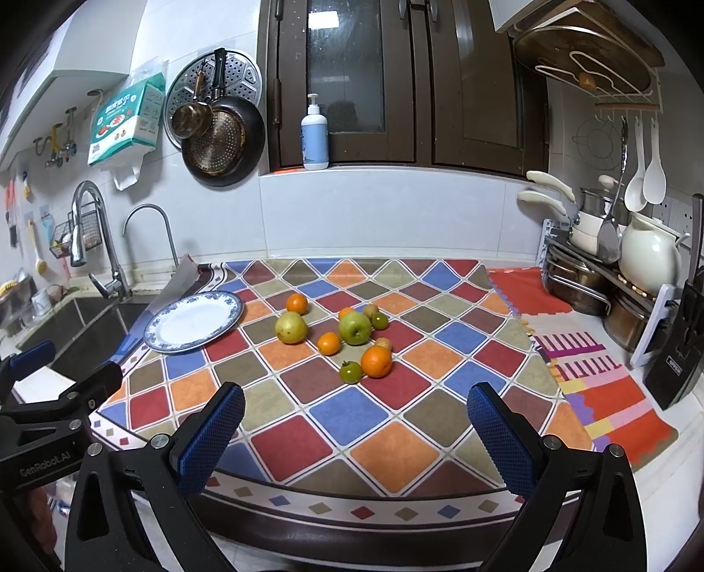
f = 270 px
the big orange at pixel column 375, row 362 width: 1.6 inches
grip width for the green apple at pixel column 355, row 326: 2.0 inches
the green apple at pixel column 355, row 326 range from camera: 15.3 inches
